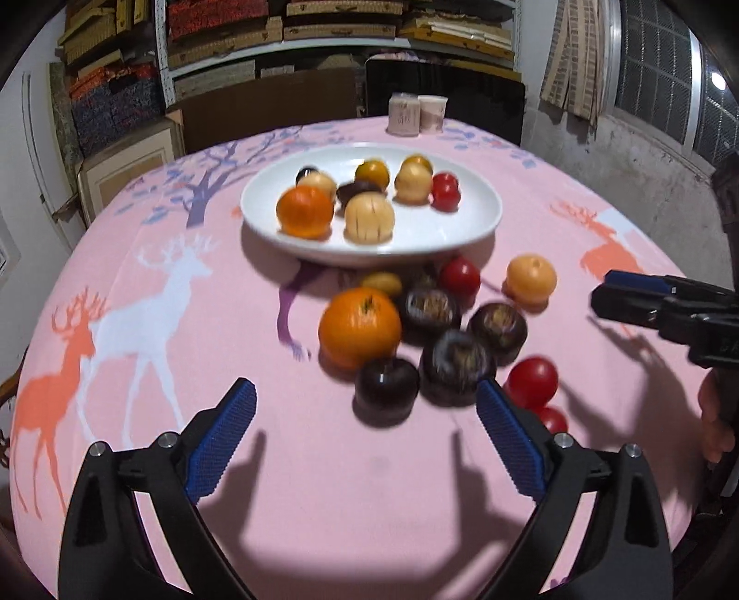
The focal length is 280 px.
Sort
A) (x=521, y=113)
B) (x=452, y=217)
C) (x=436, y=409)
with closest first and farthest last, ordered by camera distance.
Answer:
(x=436, y=409), (x=452, y=217), (x=521, y=113)

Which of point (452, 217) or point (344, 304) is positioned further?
point (452, 217)

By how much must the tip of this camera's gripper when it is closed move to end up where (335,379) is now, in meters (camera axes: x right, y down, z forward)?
(-0.017, 0.008, 0.028)

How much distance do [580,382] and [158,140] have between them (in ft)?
4.965

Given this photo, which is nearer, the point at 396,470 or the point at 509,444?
the point at 509,444

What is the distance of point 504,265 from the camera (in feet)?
0.749

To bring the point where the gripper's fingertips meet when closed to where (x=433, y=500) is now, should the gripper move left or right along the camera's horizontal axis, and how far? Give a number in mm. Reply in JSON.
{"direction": "right", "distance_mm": 33}

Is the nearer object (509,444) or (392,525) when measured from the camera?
(509,444)

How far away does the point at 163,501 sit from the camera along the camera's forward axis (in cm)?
4.1

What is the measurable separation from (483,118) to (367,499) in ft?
5.671

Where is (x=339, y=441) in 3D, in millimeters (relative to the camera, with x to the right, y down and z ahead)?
(-13, 71, 133)

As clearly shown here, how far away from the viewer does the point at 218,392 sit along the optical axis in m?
0.148

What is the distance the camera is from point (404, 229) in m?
0.248

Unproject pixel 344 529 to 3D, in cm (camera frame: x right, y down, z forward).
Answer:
(-0.9, 10.4, 10.1)

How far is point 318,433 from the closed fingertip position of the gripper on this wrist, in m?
0.041

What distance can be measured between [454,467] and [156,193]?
53.2 centimetres

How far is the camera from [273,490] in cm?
11.2

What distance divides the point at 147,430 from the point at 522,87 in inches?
78.61

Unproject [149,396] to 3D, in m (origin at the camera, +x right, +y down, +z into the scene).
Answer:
(-0.139, 0.060, 0.138)

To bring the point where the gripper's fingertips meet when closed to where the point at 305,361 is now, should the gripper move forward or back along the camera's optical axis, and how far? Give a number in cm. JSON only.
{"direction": "forward", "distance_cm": 3.6}

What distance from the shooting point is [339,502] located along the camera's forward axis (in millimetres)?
111

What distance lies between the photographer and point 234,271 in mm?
222

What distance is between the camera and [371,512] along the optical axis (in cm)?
10.7

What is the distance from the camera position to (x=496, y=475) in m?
0.116

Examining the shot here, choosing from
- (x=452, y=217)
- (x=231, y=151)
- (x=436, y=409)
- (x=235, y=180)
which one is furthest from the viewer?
(x=231, y=151)

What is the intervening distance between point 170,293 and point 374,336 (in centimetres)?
18.2
